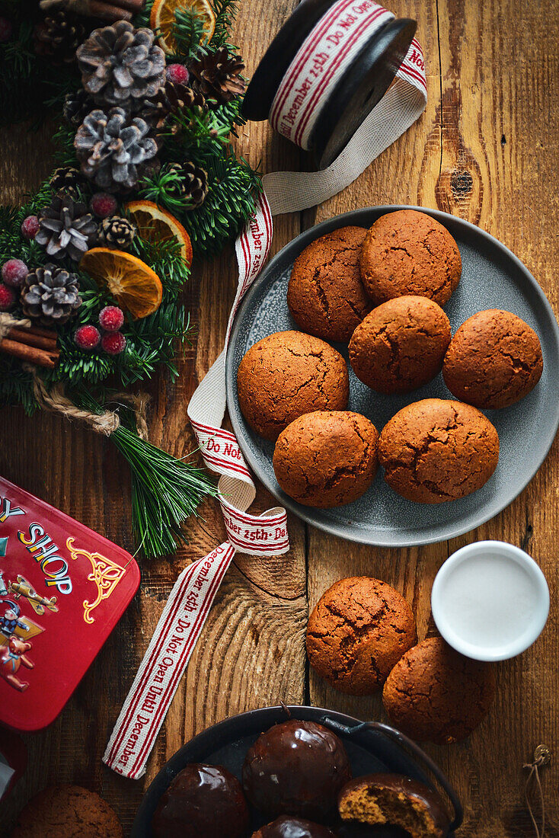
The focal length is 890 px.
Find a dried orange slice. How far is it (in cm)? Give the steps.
Location: (125, 279)
Opposite edges: (86, 251), (159, 305)
Apparent size = √((159 − 86)² + (305 − 251)²) = 91 px
True size ≈ 5.0 cm
Depth = focal length × true size ÷ apparent size = 890 × 5.0 ÷ 91 = 48.9 cm
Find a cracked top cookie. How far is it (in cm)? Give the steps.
Location: (437, 451)
Opposite edges: (378, 458), (498, 443)
Apparent size = √((498 − 378)² + (458 − 443)²) = 121 px
True size ≈ 6.7 cm
Depth = focal length × true size ÷ apparent size = 890 × 6.7 ÷ 121 = 49.3 cm
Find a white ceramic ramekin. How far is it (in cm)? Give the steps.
Location: (490, 601)
Opposite edges: (484, 542), (495, 660)
Apparent size = √((495 − 484)² + (660 − 542)²) = 119 px
True size ≈ 6.6 cm
Depth = focal length × true size ÷ apparent size = 890 × 6.6 ÷ 119 = 49.4 cm
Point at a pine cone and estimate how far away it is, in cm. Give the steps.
Location: (122, 65)
Opposite edges: (80, 47), (164, 83)
Apparent size = √((164 − 80)² + (83 − 47)²) = 91 px
True size ≈ 4.8 cm
Depth = focal length × true size ÷ apparent size = 890 × 4.8 ÷ 91 = 46.9 cm
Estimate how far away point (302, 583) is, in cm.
54.0
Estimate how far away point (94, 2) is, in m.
0.472
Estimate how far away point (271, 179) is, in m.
0.534
